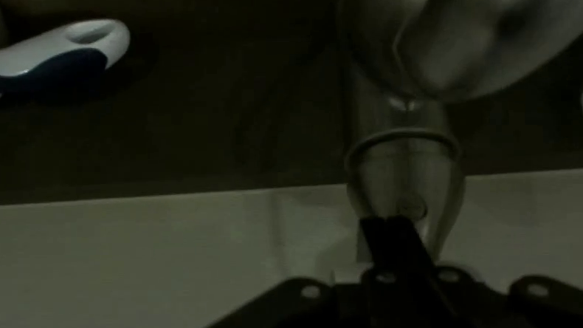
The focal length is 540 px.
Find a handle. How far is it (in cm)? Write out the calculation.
Pixel: (64, 56)
Edges: (25, 41), (32, 91)
Size in the image = sqrt((32 - 25)**2 + (91 - 41)**2) = 50 px
Actual size ~ 2.8 cm
Distance from the camera = focal length * actual size / size in the image = 540 * 2.8 / 50 = 30.2 cm
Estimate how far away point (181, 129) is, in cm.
36.4
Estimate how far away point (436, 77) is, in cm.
13.7
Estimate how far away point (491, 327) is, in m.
0.101
